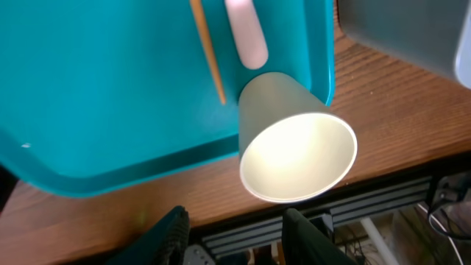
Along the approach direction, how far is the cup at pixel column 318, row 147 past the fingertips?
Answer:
About 0.08 m along the axis.
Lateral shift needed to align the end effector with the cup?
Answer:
0.06 m right, roughly.
